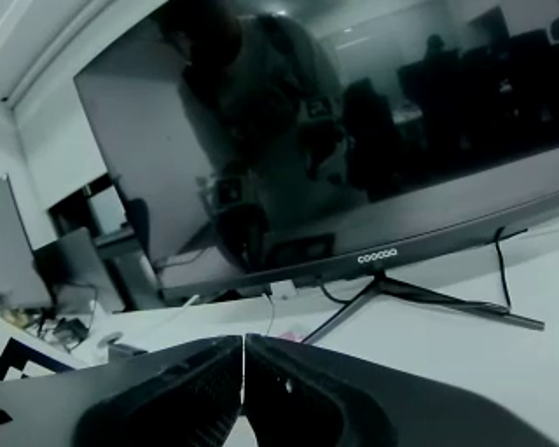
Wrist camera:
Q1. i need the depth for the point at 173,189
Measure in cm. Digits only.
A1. 30.5

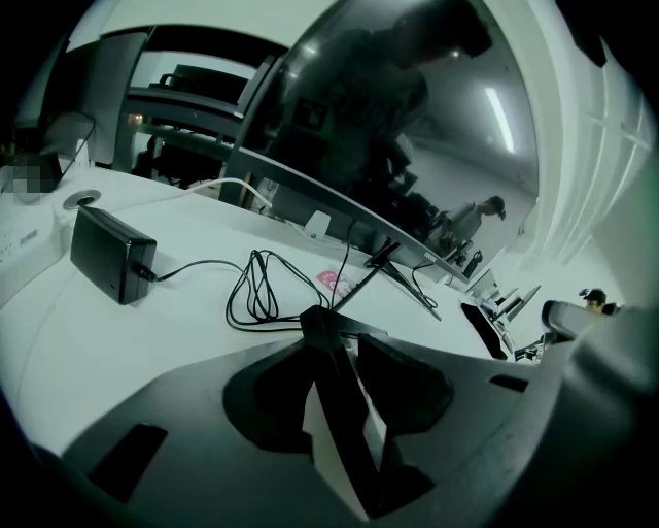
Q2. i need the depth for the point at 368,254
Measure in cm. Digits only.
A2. 39.5

